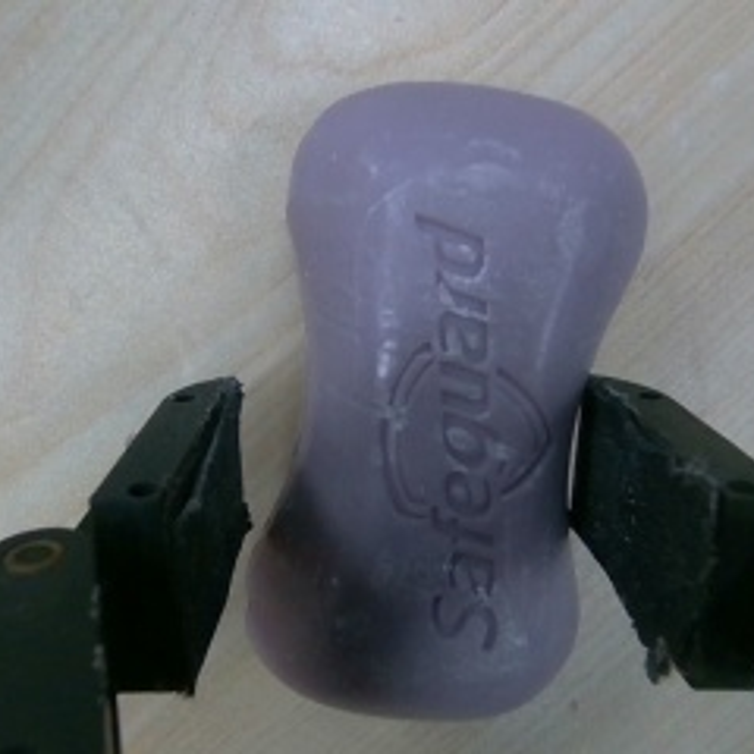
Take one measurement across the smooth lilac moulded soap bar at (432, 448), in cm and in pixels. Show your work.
Real size ≈ 7.6 cm
Edge pixels: (395, 713), (484, 88)
Size in the image = √((484 - 395)² + (713 - 88)²) = 631 px
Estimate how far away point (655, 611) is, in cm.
7.9
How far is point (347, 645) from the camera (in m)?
0.082
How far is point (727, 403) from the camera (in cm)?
12.4
